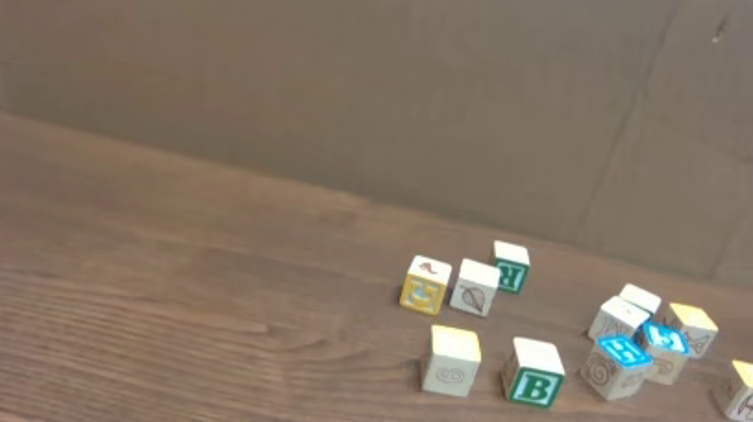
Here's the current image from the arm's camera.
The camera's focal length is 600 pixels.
lens-to-blue-edged cube located at 618,363 distance:
0.405 m
the blue-edged cube located at 618,363 est. width:
0.043 m
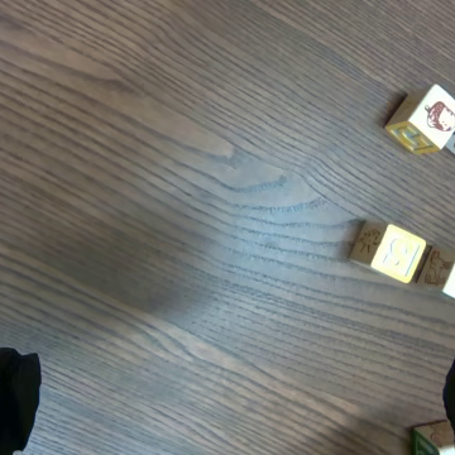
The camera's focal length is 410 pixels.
lens-to-yellow cube located at 389,250 distance:
0.261 m
the yellow cube located at 389,250 est. width:
0.030 m
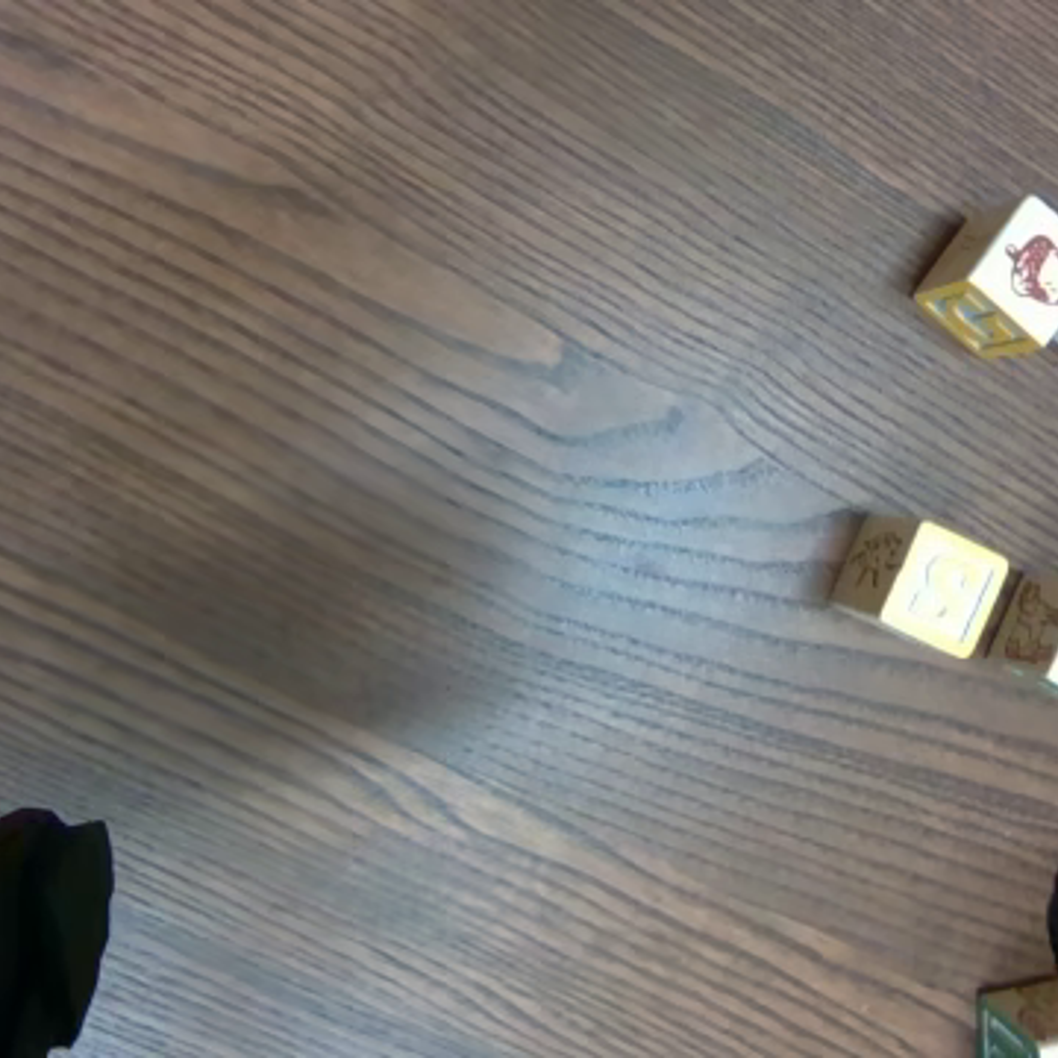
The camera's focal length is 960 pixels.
lens-to-yellow cube located at 924,583 distance:
0.261 m
